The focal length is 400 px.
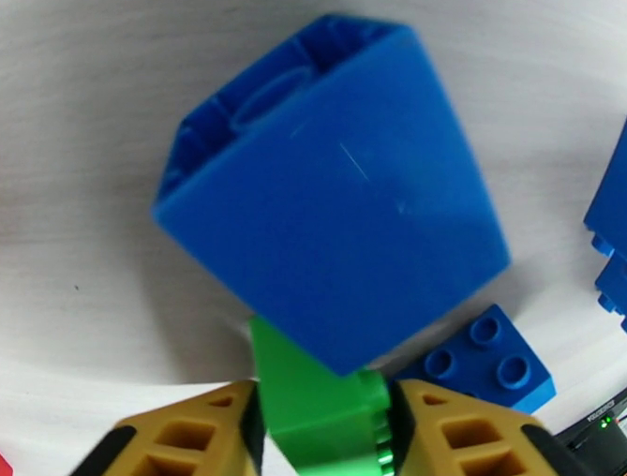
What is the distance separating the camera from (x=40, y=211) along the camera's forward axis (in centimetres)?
6.2

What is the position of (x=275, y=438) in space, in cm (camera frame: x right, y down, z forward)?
(-0.7, 3.6, 6.3)

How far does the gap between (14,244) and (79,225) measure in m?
0.019

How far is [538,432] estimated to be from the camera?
58 mm

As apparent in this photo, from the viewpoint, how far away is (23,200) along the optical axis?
6.0cm

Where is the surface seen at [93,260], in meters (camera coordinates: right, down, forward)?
(-0.045, 0.005, 0.071)

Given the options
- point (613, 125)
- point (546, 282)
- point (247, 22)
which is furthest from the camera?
point (546, 282)

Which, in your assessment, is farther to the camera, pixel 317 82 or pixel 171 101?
pixel 171 101

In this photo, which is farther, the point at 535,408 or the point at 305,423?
the point at 535,408

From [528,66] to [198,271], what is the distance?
0.082 m

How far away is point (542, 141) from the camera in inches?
3.14

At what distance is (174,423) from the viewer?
0.228 feet

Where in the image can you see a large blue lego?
(331, 188)

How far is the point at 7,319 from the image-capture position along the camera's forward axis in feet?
0.241

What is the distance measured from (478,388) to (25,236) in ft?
0.374

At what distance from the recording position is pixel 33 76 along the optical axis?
49mm

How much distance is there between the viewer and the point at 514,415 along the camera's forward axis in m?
0.066

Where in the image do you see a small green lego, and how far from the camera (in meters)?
(326,427), 0.064 meters
